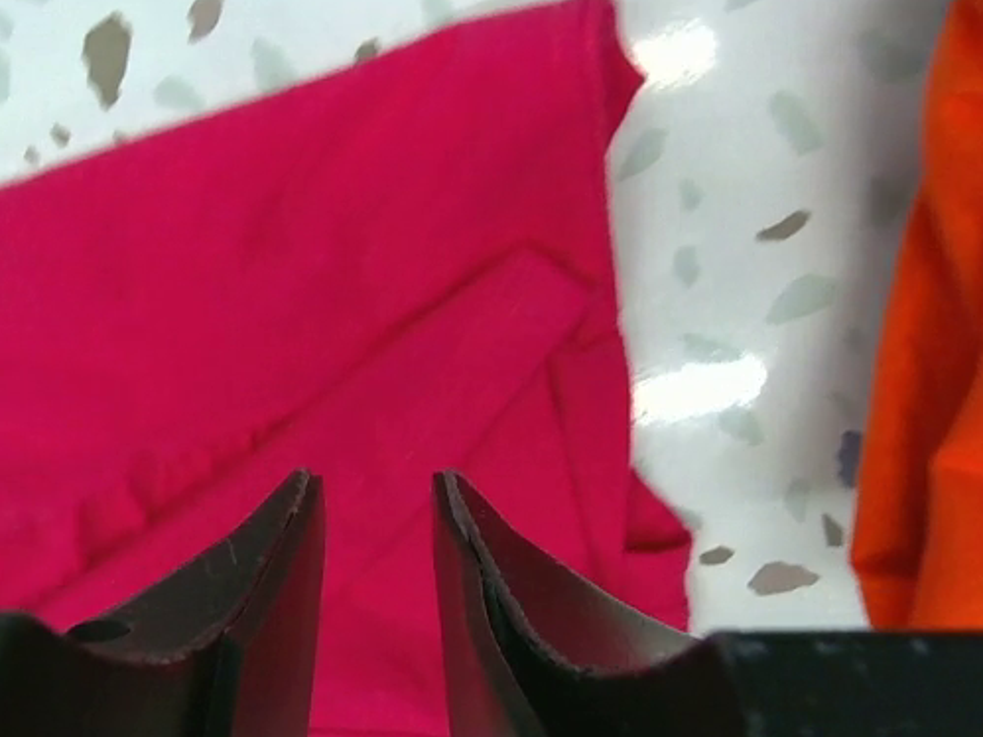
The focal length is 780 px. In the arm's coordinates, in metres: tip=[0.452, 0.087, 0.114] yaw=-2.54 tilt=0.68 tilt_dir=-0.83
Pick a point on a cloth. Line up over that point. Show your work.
Cloth: at (22, 399)
Where the gripper would land: (411, 394)
Error right in the picture: about -0.127 m
Error up in the picture: about -0.004 m
Picture right, in the arm's axes = (cos(yaw), sin(yaw)) = (cos(-2.54), sin(-2.54)) = (-0.824, -0.566)
Picture up, in the arm's axes = (-sin(yaw), cos(yaw)) = (0.566, -0.824)
Move = error right * picture right + error up * picture up = -0.127 * (-0.824, -0.566) + (-0.004) * (0.566, -0.824) = (0.102, 0.075) m
Target = tip + move = (0.452, 0.087) + (0.102, 0.075) = (0.554, 0.162) m
Distance to move = sqrt(0.102^2 + 0.075^2) = 0.127 m
Already lined up (within 0.02 m)? 0.127 >= 0.02, so no
